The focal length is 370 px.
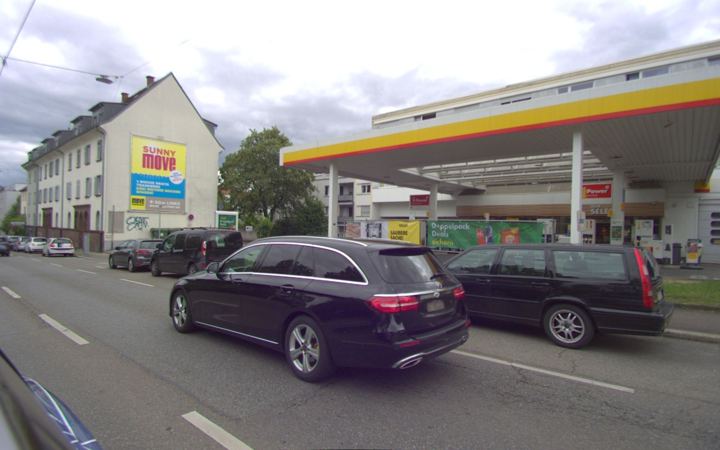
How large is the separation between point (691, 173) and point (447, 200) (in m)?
17.8

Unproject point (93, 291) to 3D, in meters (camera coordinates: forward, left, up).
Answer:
(9.27, 6.46, -1.64)

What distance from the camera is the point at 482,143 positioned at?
47.1 ft

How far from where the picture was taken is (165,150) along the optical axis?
118 ft

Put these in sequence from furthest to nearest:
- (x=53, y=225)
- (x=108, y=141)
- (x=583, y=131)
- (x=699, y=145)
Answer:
(x=53, y=225) → (x=108, y=141) → (x=699, y=145) → (x=583, y=131)

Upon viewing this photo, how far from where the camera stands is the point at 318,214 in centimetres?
4351

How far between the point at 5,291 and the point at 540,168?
2197 centimetres

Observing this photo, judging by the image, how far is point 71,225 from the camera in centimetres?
4000

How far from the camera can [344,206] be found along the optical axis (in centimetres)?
4959

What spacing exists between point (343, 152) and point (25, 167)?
66.1 m

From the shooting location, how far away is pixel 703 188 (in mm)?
22308

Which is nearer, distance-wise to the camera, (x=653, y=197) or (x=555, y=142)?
(x=555, y=142)

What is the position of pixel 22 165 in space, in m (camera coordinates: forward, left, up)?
(58.64, 52.00, 8.80)

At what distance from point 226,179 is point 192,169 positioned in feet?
12.1

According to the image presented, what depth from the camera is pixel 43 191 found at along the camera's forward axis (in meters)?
49.9

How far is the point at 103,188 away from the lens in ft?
107

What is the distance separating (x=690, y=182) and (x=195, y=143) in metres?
40.1

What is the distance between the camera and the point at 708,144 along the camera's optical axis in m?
13.5

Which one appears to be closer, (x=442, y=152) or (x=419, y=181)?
(x=442, y=152)

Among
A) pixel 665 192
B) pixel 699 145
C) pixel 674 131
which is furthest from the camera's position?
pixel 665 192

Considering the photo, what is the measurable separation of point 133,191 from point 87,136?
299 inches

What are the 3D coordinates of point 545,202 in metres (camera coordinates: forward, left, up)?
(26.42, -13.48, 1.43)

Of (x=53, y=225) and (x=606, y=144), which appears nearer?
(x=606, y=144)
